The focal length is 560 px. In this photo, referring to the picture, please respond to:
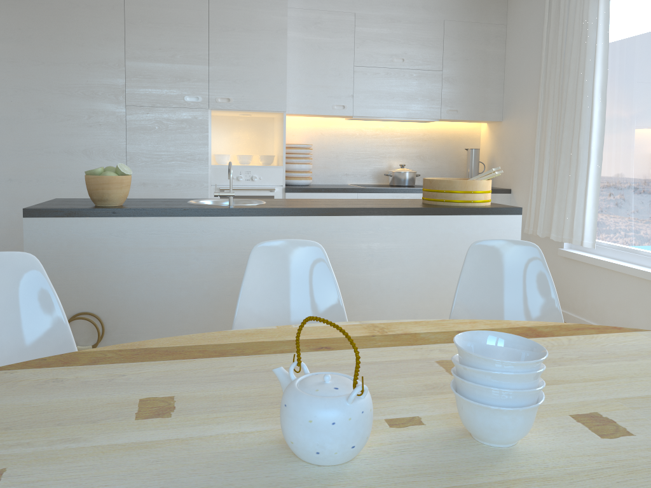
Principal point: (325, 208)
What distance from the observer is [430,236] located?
2857mm

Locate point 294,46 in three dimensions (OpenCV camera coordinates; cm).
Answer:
(-26, -132, 460)

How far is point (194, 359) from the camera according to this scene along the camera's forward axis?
1278mm

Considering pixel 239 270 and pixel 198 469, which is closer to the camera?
pixel 198 469

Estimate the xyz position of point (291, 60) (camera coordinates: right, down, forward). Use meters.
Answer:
(-0.28, -1.21, 4.61)

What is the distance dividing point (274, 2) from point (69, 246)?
266 centimetres

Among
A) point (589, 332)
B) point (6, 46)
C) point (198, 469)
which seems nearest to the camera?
point (198, 469)

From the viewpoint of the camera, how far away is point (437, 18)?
4.85m

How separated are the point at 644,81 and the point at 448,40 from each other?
1.74 meters

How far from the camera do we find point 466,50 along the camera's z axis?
4939 mm

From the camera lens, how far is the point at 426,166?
5.37 meters

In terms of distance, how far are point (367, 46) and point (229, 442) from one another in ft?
13.9

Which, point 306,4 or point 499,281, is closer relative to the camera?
point 499,281

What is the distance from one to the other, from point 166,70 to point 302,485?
12.7 ft

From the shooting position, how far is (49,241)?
2453mm

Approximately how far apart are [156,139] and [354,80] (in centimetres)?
170

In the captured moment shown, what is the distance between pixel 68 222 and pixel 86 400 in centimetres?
159

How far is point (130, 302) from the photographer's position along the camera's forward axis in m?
2.55

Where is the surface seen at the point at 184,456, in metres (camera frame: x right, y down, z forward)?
(-0.22, 0.38, 0.87)

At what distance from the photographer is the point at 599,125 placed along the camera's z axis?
381 cm

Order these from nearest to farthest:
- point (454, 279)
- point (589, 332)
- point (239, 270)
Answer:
point (589, 332), point (239, 270), point (454, 279)

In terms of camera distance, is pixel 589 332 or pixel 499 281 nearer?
pixel 589 332

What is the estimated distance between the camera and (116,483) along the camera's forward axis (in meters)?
0.79
